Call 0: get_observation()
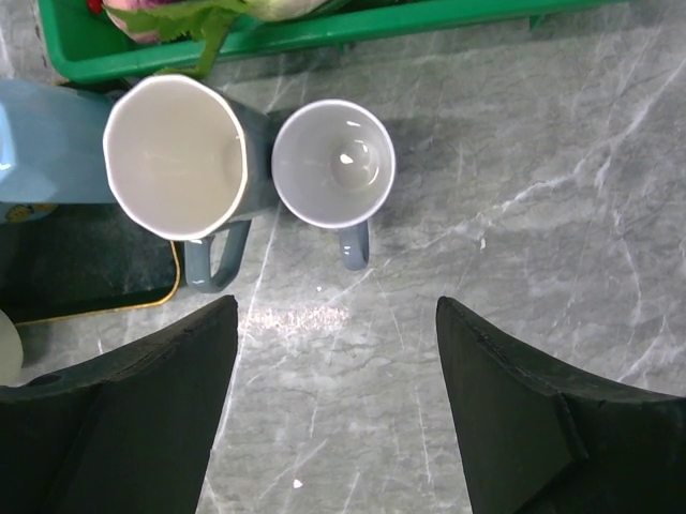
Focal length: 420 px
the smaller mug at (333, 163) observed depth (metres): 0.307
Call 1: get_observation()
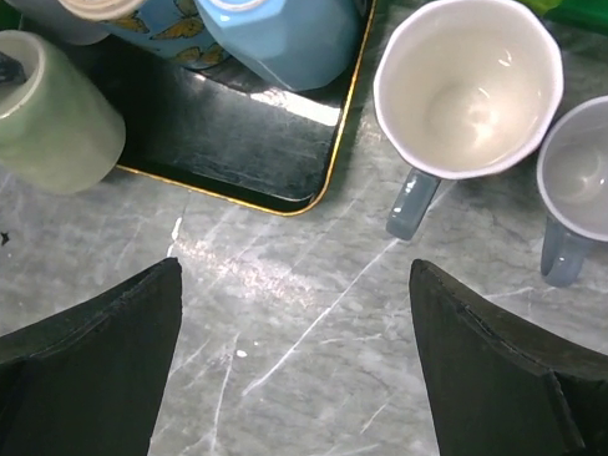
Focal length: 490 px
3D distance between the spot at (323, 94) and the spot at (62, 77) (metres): 0.172
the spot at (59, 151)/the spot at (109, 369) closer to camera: spot at (109, 369)
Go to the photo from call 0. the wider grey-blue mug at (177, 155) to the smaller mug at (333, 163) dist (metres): 0.106
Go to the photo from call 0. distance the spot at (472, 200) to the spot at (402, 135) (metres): 0.069
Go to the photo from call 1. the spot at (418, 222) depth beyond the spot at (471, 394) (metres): 0.153
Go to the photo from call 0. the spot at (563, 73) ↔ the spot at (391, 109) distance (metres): 0.116
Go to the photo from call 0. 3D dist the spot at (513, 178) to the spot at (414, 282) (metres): 0.103
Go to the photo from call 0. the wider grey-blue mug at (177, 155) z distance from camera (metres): 0.266
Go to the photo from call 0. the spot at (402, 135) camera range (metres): 0.304
